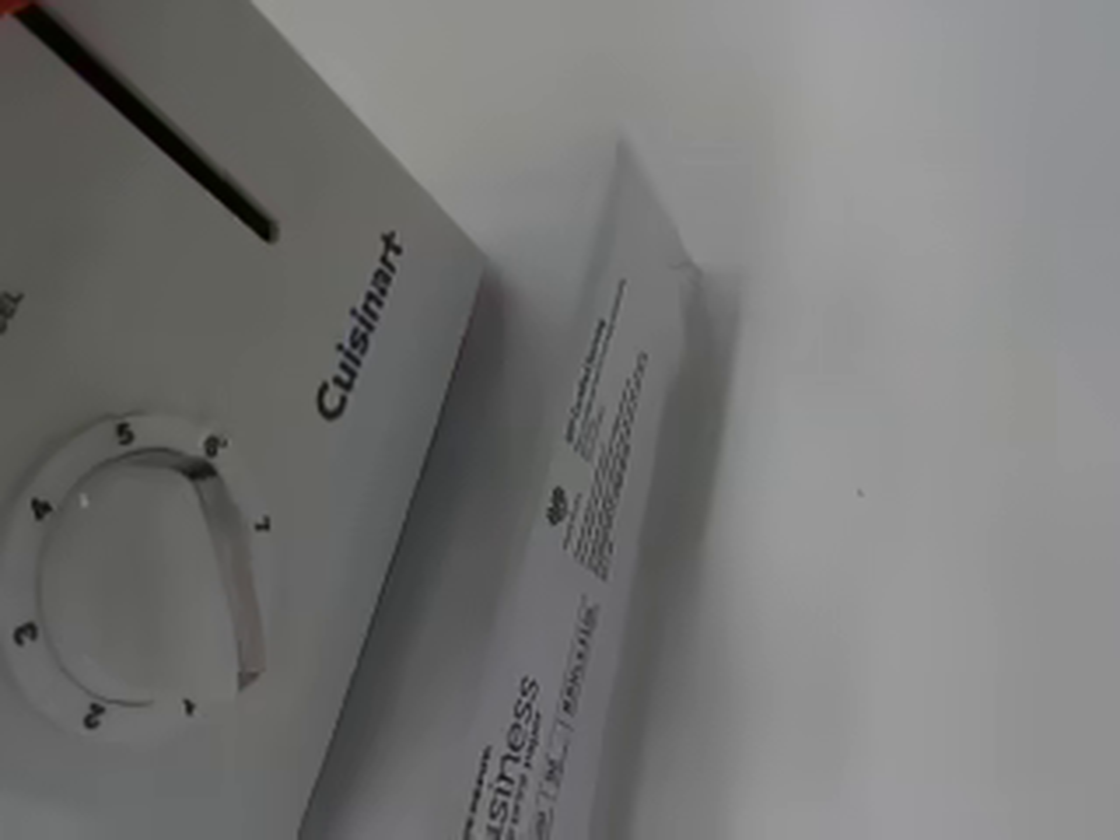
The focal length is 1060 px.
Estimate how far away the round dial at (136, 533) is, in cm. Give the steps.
Physical span: about 5.0 cm
Edges: (136, 418), (136, 740)
Apparent span = 740 - 418 = 322 px
Distance = focal length * physical span / apparent span = 1060 * 5.0 / 322 = 16.5 cm
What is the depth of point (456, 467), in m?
0.235
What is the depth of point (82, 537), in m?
0.157
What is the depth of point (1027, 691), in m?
0.213
